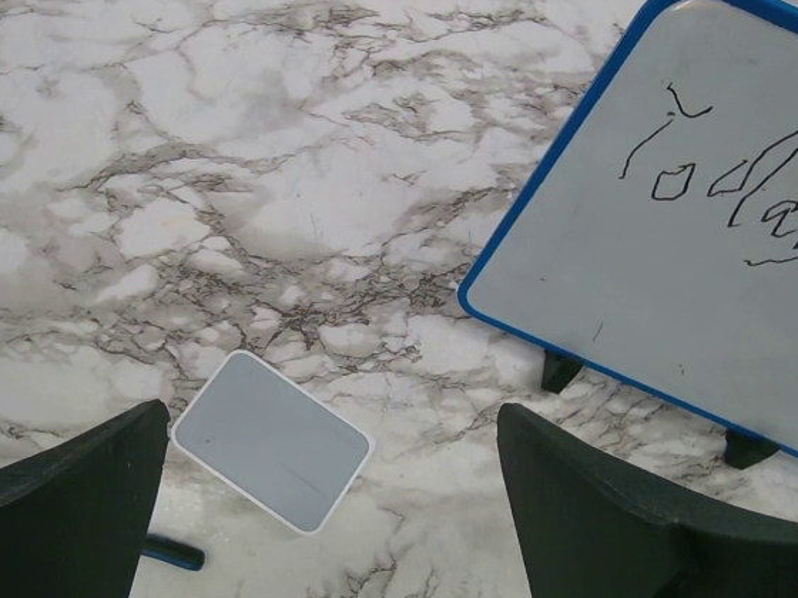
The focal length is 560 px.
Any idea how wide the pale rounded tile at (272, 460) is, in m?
roughly 0.068 m
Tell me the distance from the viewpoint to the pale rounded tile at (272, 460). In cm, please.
I'd estimate 32.0 cm.
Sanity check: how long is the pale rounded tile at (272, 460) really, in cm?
Maybe 10.2 cm.
